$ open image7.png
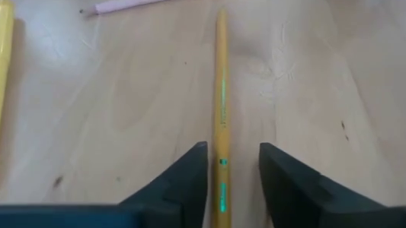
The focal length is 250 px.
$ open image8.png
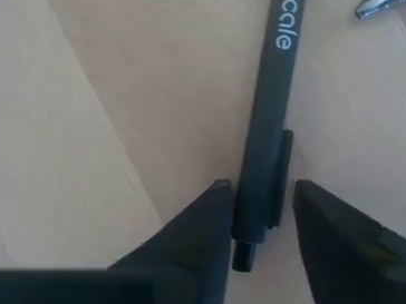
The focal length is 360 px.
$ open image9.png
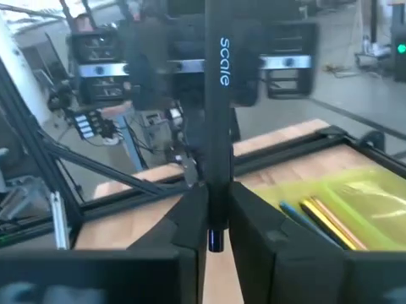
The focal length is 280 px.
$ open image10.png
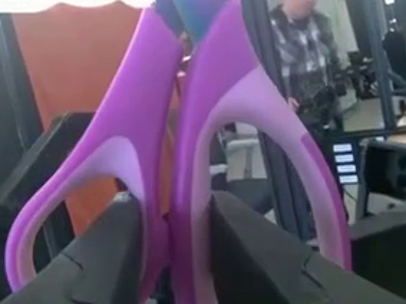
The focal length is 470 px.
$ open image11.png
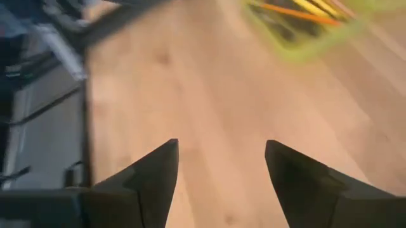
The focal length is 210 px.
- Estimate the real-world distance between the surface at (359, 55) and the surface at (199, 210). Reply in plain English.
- ~33.7 cm
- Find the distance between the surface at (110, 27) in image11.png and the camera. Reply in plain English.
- 56.1 cm from the camera.
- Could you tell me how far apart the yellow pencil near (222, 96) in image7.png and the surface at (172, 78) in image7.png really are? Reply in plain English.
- I get 1.9 cm.
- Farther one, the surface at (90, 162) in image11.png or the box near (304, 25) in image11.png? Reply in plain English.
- The surface at (90, 162) in image11.png.
